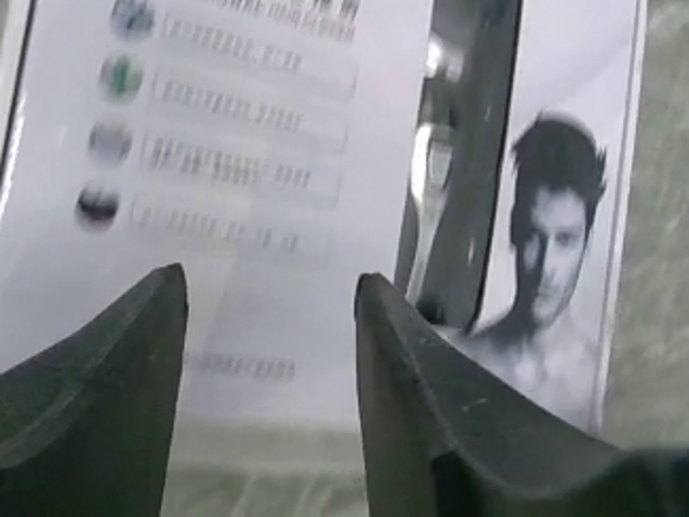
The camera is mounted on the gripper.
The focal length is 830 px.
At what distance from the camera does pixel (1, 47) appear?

0.233 m

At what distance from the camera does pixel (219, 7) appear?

0.265 m

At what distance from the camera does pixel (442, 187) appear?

0.319 m

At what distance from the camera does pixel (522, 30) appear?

0.338 m

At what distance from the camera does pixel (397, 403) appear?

0.095 m

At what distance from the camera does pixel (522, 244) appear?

0.344 m

